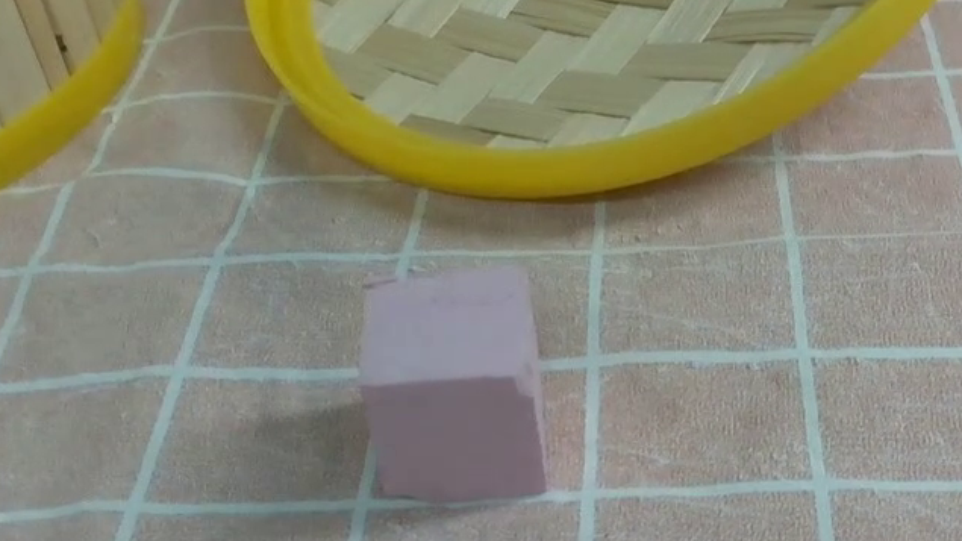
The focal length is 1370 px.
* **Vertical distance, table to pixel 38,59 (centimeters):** 2.5
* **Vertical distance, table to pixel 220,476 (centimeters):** 0.0
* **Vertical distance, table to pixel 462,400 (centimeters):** 3.0
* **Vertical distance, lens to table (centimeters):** 21.7
